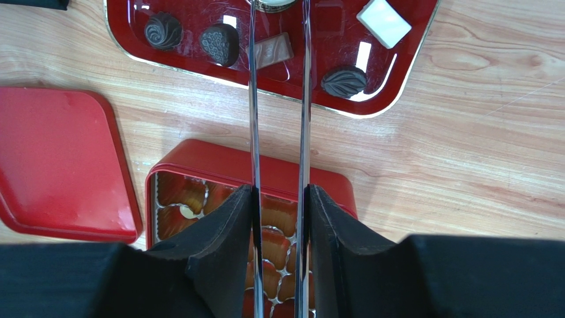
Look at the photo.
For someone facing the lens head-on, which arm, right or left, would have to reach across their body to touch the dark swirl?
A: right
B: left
B
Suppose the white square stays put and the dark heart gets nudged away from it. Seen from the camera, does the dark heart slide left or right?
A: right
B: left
B
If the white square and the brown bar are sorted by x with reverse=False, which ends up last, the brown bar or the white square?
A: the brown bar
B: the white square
B
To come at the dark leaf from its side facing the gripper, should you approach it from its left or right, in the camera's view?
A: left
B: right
A
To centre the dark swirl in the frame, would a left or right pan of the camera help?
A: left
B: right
A
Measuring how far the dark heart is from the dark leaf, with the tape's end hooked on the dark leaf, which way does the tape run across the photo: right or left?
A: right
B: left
B
